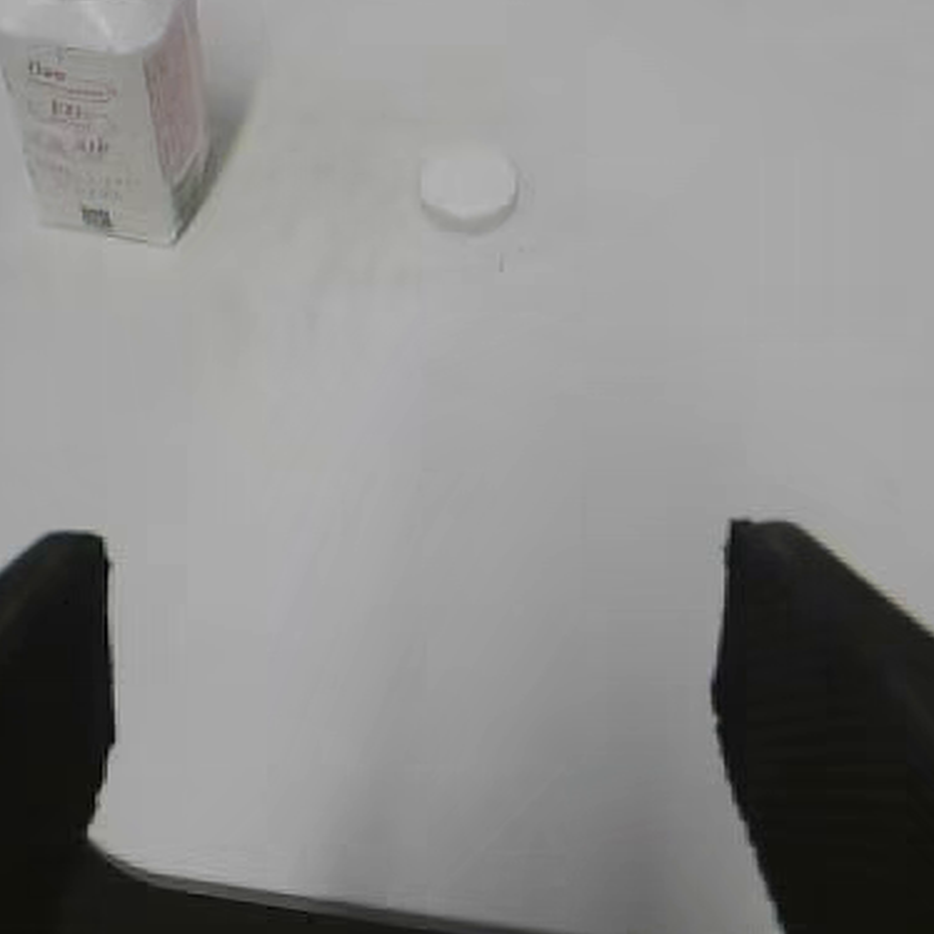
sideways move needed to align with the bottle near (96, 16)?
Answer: Roughly 0.092 metres to the left.
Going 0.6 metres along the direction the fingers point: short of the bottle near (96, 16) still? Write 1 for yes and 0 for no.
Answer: 0
